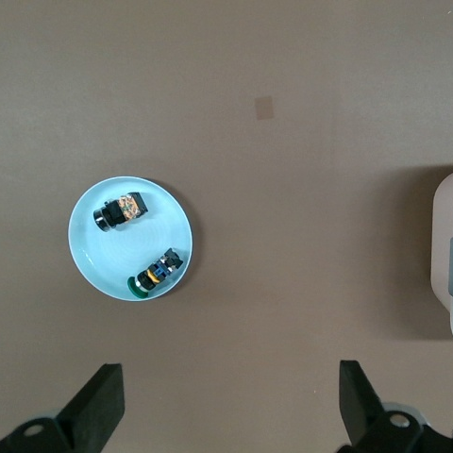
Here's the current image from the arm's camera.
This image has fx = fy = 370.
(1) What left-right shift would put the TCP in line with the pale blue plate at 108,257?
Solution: Looks like 8.5 inches to the left.
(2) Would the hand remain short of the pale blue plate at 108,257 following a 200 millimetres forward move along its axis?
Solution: yes
